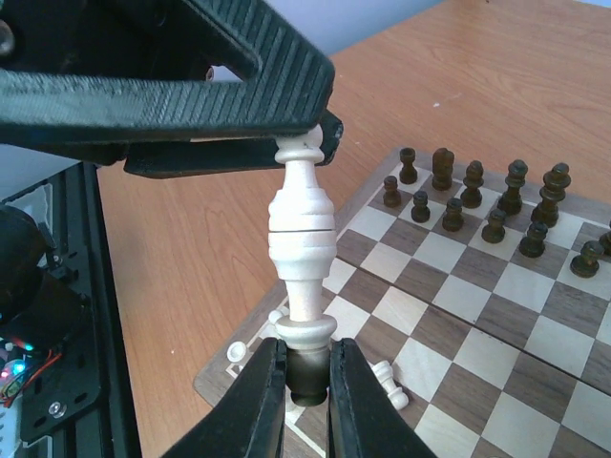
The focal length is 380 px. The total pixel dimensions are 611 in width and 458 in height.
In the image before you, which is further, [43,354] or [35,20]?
[43,354]

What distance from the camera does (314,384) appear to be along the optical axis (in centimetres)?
8.4

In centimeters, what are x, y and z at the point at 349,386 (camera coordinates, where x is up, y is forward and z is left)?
(-2.8, 6.5, -0.8)

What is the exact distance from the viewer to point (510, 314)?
24.5 centimetres

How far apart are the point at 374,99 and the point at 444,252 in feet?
0.884

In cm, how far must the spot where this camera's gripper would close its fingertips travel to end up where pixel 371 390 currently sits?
3.3

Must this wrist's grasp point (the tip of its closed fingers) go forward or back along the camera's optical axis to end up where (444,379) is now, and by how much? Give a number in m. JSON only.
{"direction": "forward", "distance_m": 0.134}

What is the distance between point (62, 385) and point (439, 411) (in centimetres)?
30.2

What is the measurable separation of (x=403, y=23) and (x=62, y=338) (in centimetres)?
63.5

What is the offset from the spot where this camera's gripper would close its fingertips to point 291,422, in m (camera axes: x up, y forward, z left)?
(-0.092, 0.141, 0.010)

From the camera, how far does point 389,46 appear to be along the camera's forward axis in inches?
22.28

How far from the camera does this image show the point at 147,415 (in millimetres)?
287

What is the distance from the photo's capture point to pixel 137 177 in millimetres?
500

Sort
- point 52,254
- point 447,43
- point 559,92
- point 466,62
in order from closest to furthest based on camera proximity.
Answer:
point 559,92 → point 52,254 → point 466,62 → point 447,43

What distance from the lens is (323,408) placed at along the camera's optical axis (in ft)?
0.775

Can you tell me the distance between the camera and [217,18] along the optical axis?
0.254 feet

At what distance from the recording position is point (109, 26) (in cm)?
10.1

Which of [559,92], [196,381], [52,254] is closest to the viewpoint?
[196,381]

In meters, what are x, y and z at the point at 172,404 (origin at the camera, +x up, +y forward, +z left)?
(-0.137, 0.288, 0.103)

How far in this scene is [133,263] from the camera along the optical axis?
1.302 ft

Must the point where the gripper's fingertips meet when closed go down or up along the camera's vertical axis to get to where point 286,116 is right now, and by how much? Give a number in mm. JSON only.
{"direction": "up", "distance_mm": 56}

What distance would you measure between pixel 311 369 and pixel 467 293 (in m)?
0.210

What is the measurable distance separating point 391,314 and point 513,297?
82 mm

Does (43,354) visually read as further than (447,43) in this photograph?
No

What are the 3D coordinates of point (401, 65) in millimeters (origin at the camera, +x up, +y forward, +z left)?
(227, 521, -135)

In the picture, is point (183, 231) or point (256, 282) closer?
point (256, 282)

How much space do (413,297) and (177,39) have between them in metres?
0.221
